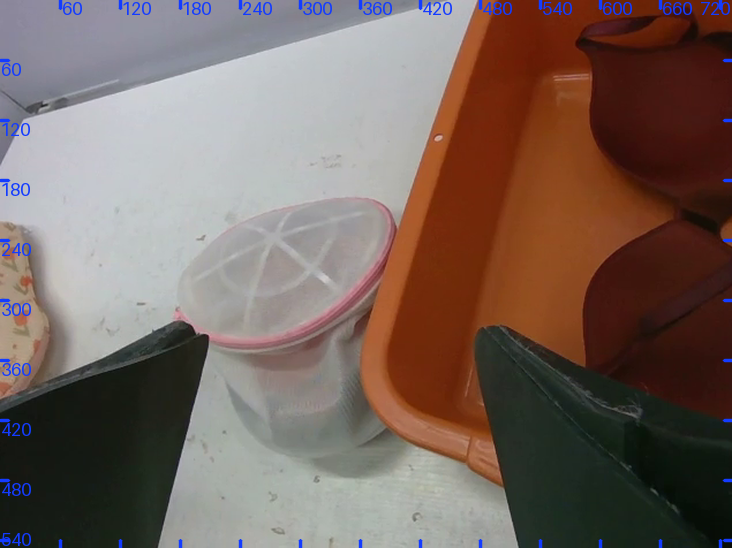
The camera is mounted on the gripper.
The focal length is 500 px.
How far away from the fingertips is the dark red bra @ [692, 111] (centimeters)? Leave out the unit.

33.4

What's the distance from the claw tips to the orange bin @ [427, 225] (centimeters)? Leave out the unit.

17.3

